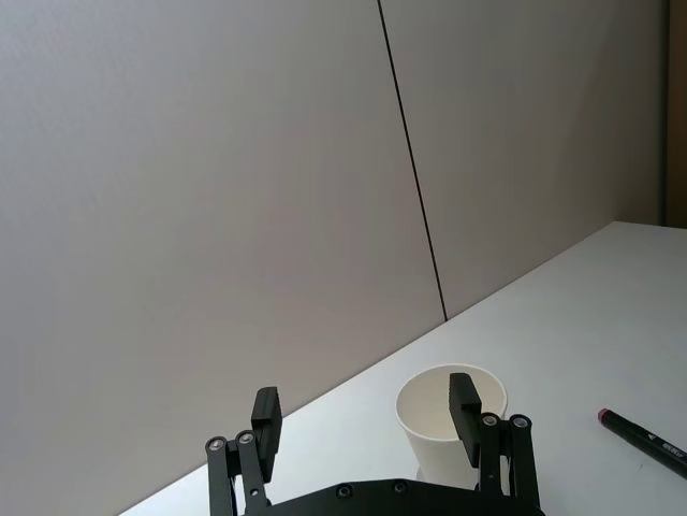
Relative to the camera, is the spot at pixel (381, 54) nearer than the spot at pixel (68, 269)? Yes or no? no
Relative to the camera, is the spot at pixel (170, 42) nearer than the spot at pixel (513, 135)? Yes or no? yes
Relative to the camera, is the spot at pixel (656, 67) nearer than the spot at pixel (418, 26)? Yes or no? no
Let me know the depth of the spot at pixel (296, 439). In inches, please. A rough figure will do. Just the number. 20
